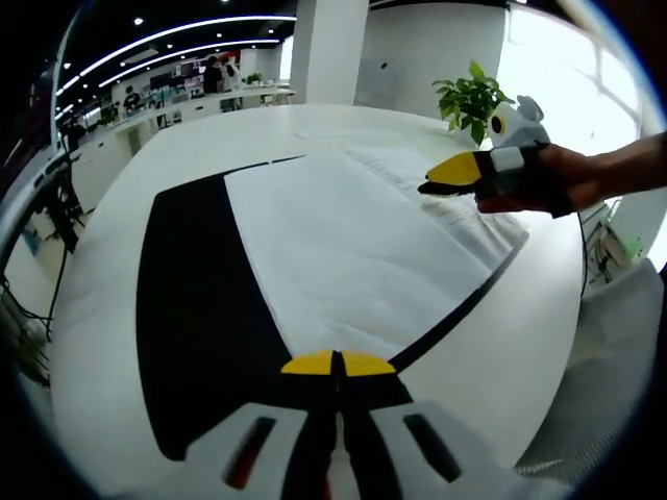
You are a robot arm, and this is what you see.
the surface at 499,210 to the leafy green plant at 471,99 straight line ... 75 centimetres.
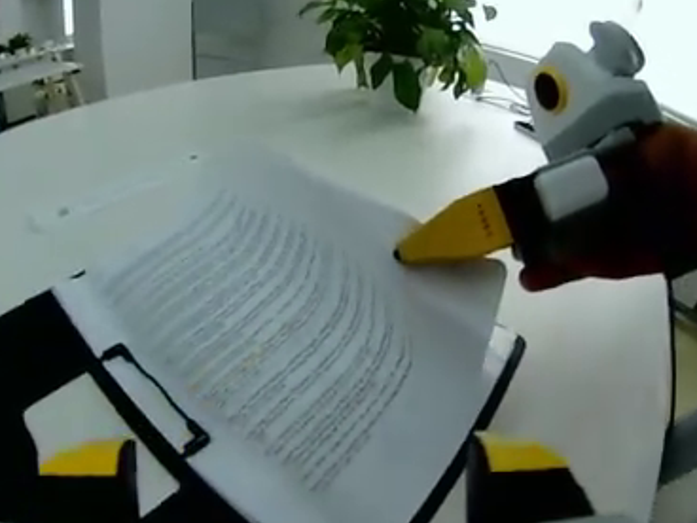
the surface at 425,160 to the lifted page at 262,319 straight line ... 42 centimetres.
